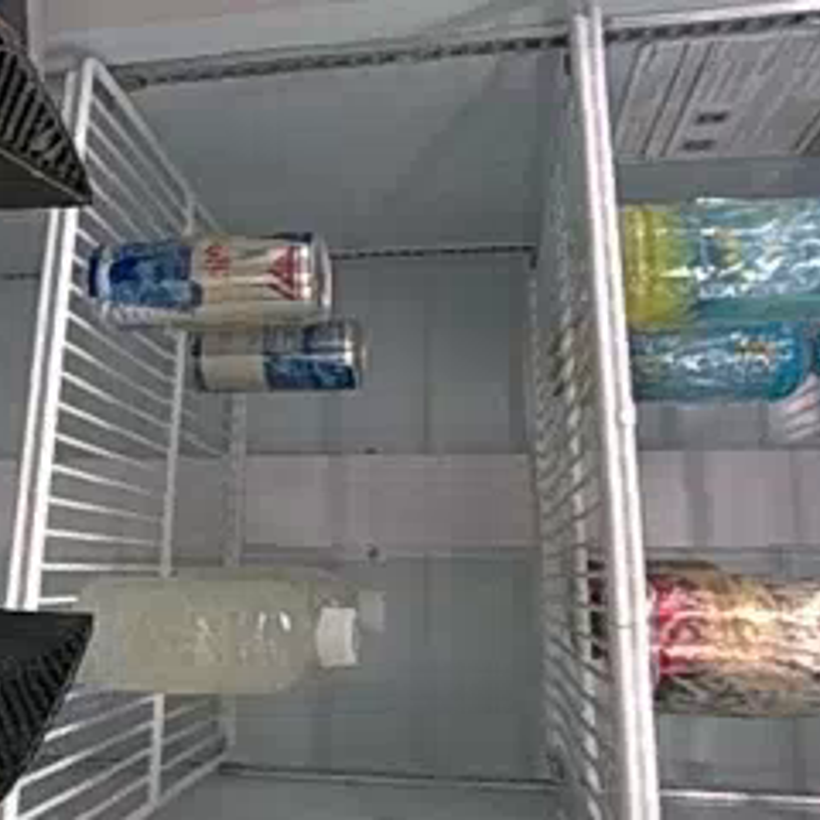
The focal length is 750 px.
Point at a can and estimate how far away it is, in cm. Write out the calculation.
Pixel: (261, 360)
Endpoints: (192, 362), (362, 354)
Size in the image = sqrt((362 - 192)^2 + (362 - 354)^2) = 170 px
Real size ≈ 12.9 cm
Depth = focal length * real size / size in the image = 750 * 12.9 / 170 = 56.9 cm
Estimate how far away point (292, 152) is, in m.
0.54
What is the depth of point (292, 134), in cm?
51.8
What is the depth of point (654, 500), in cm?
64.1
